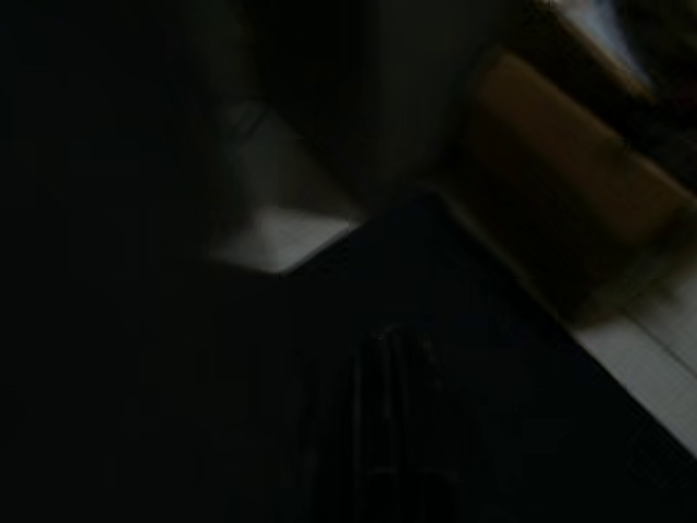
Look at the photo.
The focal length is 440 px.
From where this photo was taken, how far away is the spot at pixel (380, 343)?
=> 3.8 inches.
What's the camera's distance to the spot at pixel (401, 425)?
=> 2.9 inches.
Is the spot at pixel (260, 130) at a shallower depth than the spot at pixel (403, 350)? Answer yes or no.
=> No.
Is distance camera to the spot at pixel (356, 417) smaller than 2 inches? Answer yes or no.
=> No.
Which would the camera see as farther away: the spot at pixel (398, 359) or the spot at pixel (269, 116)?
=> The spot at pixel (269, 116).
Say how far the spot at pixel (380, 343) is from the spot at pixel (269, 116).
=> 31.6 inches.
